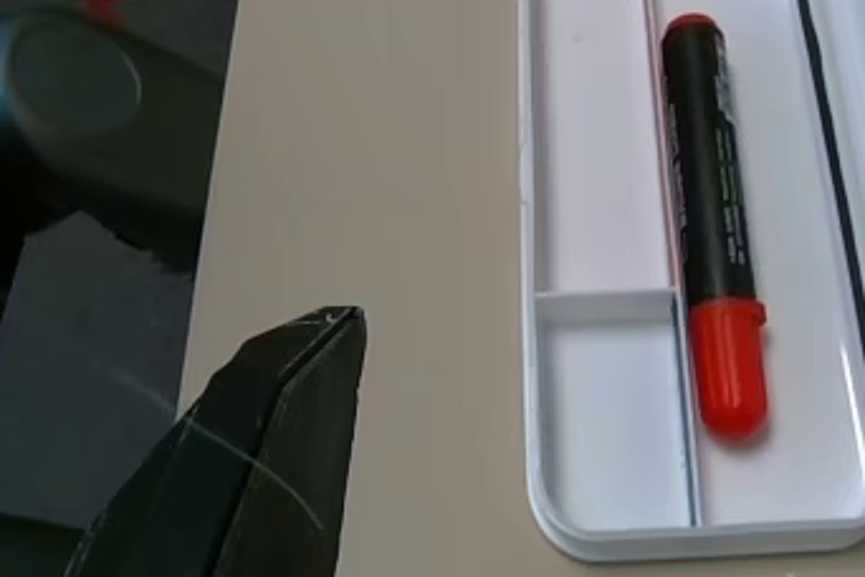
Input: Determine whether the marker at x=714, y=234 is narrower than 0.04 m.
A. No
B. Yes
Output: B
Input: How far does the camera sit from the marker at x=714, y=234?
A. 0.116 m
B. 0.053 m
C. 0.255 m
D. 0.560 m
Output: C
